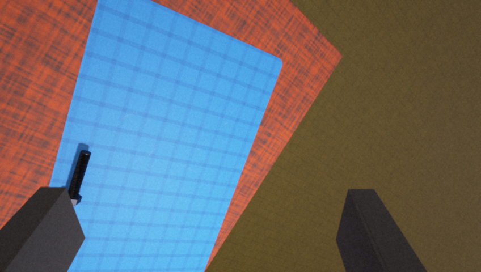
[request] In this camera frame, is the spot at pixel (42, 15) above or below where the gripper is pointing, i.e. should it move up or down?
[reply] up
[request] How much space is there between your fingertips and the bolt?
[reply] 31.4 centimeters
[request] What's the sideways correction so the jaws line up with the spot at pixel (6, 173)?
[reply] left 24.5 centimeters
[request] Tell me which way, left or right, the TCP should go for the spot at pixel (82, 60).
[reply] left
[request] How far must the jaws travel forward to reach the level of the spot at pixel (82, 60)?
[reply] 25.5 centimeters
